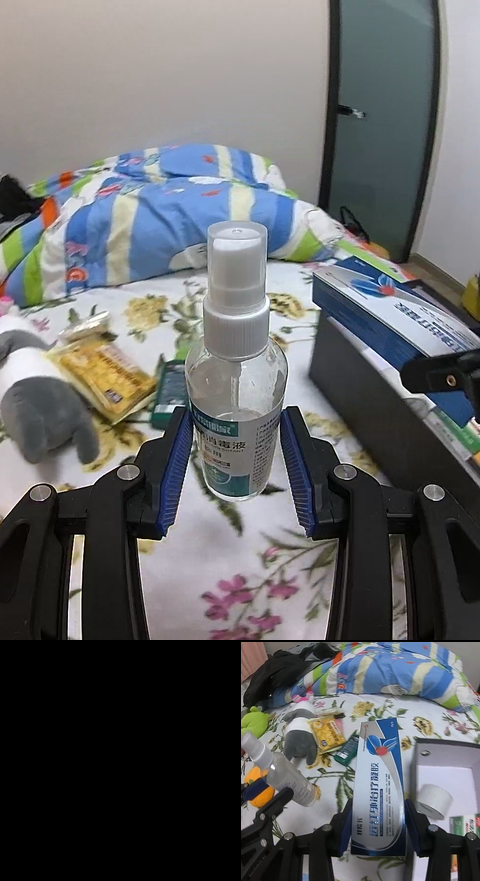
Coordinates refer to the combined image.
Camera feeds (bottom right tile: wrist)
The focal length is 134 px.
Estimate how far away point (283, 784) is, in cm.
11.6
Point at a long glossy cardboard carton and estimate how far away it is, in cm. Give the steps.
Pixel: (378, 787)
Opposite edges: (354, 787), (402, 787)
Span in the image = 402 − 354 = 48 px
Physical span ≈ 4.0 cm
Depth = focal length × physical span ÷ span in the image = 134 × 4.0 ÷ 48 = 11.2 cm
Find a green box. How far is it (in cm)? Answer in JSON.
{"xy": [465, 823], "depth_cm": 25.4}
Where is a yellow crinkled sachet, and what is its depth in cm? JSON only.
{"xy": [327, 733], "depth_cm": 38.8}
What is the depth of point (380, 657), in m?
0.423
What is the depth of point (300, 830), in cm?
28.6
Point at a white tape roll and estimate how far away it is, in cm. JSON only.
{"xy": [434, 802], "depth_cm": 23.1}
